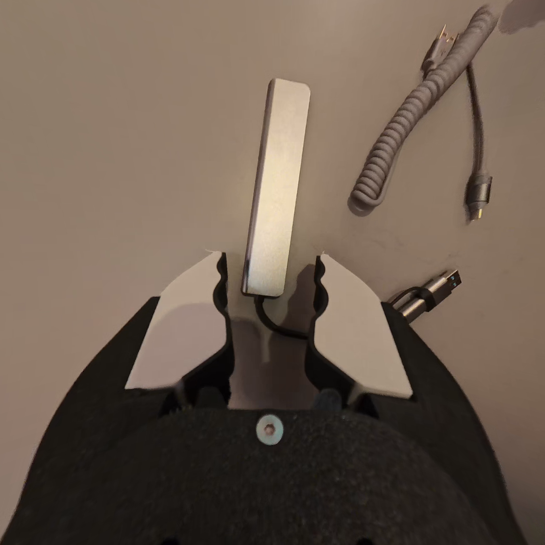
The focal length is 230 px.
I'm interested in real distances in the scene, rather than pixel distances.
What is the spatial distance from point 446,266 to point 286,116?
0.156 metres

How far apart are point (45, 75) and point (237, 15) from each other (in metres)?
0.128

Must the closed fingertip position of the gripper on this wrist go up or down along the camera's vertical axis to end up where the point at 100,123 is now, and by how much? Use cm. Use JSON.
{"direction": "up", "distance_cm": 8.5}

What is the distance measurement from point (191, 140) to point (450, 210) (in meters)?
0.190

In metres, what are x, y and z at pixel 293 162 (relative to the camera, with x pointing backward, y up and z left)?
(-0.151, 0.072, -0.014)

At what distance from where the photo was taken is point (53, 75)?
0.466ft

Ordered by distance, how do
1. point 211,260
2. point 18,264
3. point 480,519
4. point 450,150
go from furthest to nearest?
point 450,150 → point 18,264 → point 211,260 → point 480,519

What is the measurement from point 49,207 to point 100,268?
0.158 ft

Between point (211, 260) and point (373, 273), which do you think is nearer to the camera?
point (211, 260)

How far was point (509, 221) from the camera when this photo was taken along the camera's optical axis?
0.570 feet

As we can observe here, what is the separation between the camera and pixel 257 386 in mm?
158

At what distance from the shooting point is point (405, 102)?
6.11 inches

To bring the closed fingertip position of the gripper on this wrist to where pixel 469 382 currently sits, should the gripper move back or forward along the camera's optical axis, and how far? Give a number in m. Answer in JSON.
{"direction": "forward", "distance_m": 0.029}

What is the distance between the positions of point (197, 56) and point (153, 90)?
3.6 cm

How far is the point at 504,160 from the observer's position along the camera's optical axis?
172 millimetres

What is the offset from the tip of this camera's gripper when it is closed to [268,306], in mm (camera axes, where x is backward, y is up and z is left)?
(-14, -33, 2)

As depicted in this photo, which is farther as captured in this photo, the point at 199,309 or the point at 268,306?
the point at 268,306

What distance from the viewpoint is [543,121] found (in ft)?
0.573

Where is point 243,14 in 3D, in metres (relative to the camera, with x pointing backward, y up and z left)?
(-0.153, 0.172, 0.019)

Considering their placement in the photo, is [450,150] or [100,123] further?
[450,150]

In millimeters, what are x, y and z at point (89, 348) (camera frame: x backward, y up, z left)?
(-147, -49, 118)

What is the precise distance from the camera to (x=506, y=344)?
175mm

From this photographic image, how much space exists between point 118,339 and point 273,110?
0.158m

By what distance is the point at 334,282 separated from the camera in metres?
0.101

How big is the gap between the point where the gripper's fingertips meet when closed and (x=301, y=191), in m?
0.053

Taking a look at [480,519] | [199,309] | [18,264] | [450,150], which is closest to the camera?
[480,519]

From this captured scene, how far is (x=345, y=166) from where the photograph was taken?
6.35 inches
